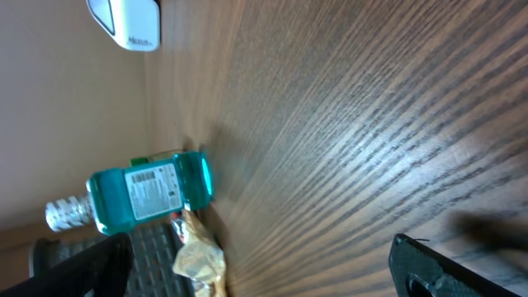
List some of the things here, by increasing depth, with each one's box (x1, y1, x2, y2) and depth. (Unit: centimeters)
teal mouthwash bottle: [46, 151, 213, 235], 30.2 cm
crumpled plastic wrapper: [172, 210, 227, 297], 33.9 cm

